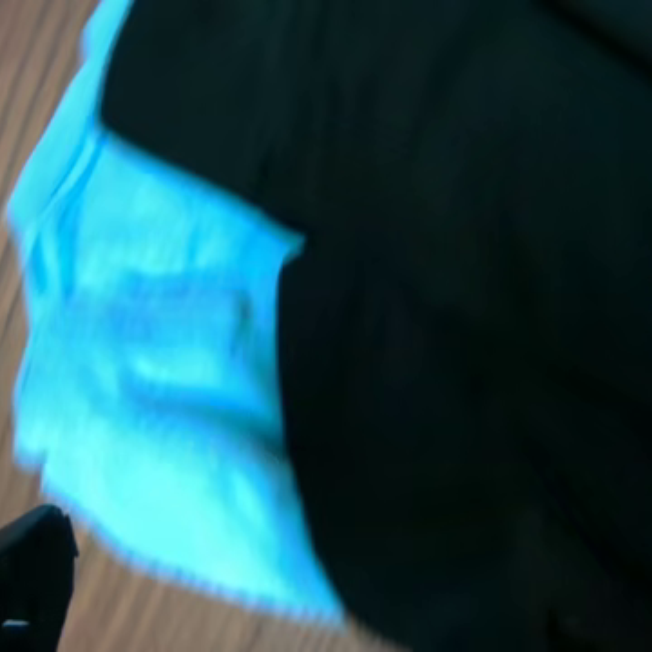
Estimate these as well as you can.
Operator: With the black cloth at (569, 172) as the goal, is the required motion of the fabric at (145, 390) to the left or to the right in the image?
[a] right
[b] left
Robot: [a] right
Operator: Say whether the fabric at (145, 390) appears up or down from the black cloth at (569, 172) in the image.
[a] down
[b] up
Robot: [a] down
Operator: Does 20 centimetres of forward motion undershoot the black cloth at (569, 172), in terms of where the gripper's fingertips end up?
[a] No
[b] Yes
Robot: [a] No
